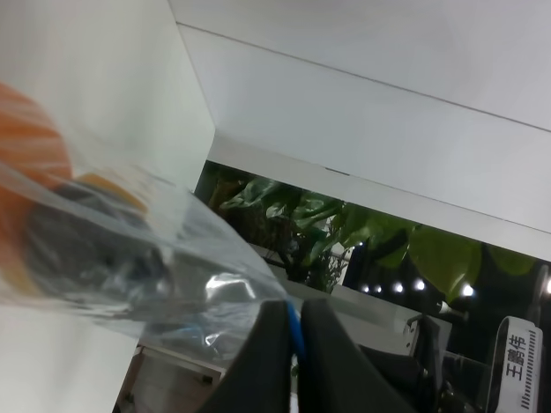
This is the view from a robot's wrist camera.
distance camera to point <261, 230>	483.9 centimeters
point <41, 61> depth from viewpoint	37.5 centimeters
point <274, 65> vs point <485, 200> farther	point <485, 200>
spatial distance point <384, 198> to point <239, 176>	72.1 centimeters
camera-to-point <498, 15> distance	41.4 centimeters
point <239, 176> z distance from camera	170.2 centimeters
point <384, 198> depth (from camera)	106.8 centimeters
